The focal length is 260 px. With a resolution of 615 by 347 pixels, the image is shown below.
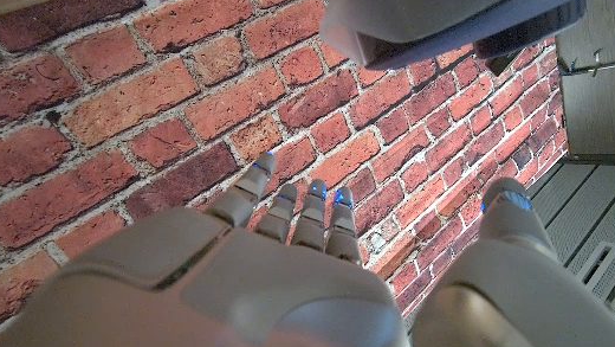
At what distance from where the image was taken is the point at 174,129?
469mm

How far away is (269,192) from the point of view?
0.528 m

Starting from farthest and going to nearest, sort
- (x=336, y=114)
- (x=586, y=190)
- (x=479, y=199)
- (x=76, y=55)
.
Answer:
(x=586, y=190)
(x=479, y=199)
(x=336, y=114)
(x=76, y=55)

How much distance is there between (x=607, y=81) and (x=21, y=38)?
2400 millimetres

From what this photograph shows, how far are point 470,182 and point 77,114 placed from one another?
2.870ft

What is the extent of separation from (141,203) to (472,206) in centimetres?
80.2

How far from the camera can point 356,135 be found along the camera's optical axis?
588 mm

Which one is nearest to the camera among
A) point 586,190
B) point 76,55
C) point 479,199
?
point 76,55

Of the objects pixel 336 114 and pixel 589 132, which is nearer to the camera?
pixel 336 114

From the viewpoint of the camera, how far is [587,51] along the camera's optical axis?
143.8 cm

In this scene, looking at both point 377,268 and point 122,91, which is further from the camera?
point 377,268

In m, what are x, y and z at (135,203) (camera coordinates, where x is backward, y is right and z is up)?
(-0.456, -0.275, -0.045)

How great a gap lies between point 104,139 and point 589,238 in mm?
2019

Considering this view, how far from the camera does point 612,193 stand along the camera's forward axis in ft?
4.493

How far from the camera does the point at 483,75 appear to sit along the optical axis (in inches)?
28.26

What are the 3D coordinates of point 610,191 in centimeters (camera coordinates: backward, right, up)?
(-138.4, 180.0, -9.6)

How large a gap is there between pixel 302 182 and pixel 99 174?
0.326m

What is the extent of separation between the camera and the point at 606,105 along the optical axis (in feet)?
4.766

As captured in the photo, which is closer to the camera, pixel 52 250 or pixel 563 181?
pixel 52 250

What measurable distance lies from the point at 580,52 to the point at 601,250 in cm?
109.0

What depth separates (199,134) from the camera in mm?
481

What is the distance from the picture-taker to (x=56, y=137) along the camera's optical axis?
0.420 meters

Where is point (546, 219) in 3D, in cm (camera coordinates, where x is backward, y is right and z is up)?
(-145.7, 146.3, -26.0)
